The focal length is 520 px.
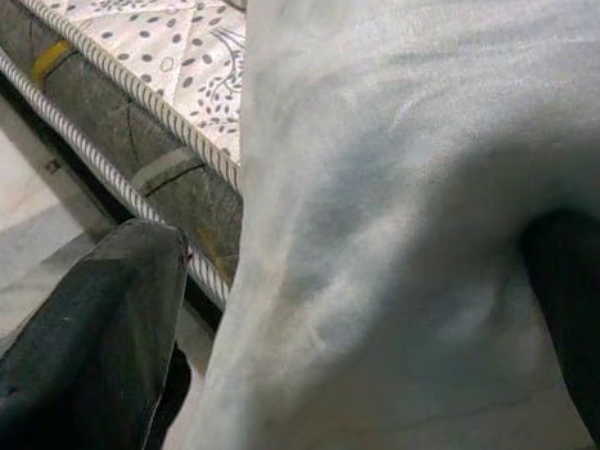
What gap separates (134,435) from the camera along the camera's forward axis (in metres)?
0.080

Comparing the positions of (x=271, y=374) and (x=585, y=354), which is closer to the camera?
(x=585, y=354)

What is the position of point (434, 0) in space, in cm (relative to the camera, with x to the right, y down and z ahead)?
(2.5, -4.2, 9.4)

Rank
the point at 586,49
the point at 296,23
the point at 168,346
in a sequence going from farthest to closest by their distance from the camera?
1. the point at 296,23
2. the point at 168,346
3. the point at 586,49

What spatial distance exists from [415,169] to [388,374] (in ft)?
0.150

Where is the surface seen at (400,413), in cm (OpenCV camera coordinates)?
(2.3, 4.2, 11.8)

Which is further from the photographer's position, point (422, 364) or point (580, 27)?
point (422, 364)

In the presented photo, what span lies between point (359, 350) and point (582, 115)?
5.7 cm

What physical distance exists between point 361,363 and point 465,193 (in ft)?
0.134

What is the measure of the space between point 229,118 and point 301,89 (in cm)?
17.2

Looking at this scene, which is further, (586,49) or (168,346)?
(168,346)

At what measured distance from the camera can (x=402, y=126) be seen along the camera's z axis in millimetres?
87

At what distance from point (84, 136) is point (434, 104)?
1.103 ft

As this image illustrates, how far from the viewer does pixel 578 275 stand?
7.9cm

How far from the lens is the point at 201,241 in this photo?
0.981 feet

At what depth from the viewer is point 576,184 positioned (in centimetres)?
8.2

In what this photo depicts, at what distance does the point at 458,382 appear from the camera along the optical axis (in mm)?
107

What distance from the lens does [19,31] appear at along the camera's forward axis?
41.8 centimetres

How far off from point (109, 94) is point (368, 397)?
0.282 meters

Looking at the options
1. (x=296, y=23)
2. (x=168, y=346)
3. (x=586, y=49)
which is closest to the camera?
(x=586, y=49)

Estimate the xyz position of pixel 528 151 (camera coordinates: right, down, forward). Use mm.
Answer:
(35, -11, 78)

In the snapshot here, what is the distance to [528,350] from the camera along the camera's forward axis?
99mm

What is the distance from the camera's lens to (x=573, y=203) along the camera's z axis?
0.085m
